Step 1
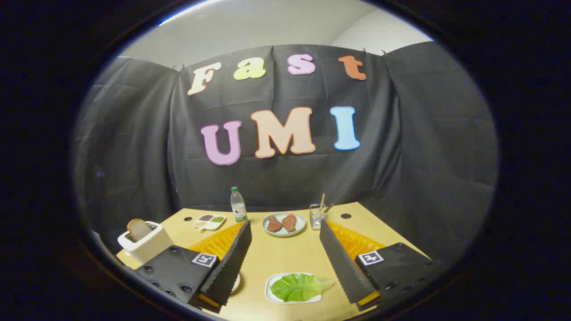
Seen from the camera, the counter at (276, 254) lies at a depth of 438 mm.
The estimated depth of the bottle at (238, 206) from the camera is 623 mm.
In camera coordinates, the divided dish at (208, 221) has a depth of 641 mm.
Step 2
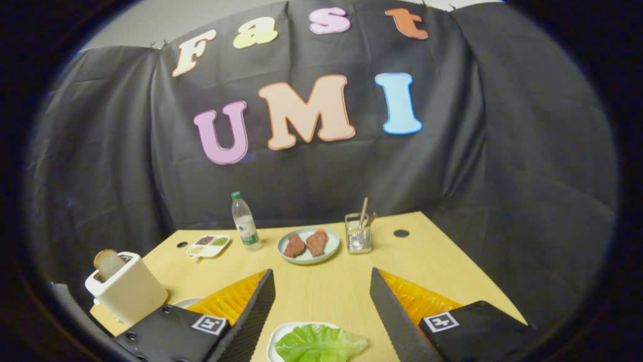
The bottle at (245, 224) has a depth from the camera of 622 mm.
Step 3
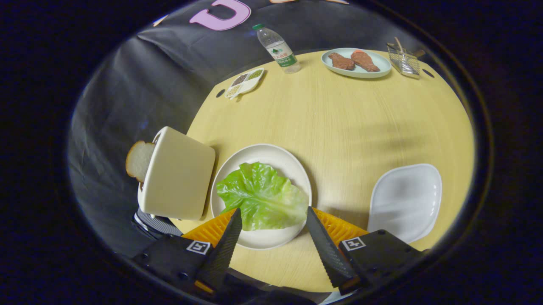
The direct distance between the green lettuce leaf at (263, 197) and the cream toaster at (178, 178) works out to 193 mm.
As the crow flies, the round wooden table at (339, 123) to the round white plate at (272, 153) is 143 mm.
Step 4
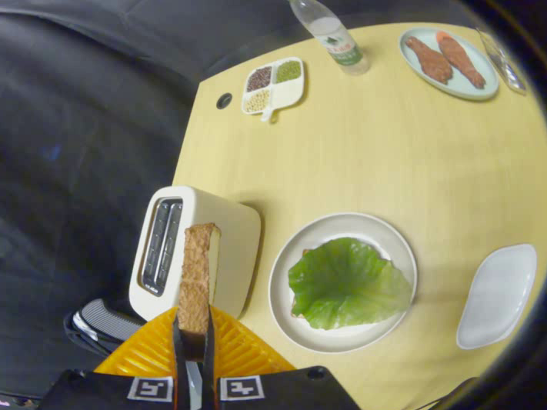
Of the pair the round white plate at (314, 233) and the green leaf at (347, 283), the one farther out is the round white plate.
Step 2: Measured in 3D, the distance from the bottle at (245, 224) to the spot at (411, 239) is 576 mm.
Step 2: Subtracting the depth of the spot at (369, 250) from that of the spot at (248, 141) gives 288 mm.
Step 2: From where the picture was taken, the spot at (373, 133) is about 835 mm away.
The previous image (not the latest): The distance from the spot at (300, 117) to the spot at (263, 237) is 277 mm.
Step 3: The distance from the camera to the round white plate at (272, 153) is 254 mm.
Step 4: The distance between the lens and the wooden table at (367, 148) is 377 mm.
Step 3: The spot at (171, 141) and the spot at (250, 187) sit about 202 mm from each other.
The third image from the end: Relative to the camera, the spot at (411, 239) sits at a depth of 644 mm.
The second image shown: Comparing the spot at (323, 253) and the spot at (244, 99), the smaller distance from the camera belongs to the spot at (323, 253).
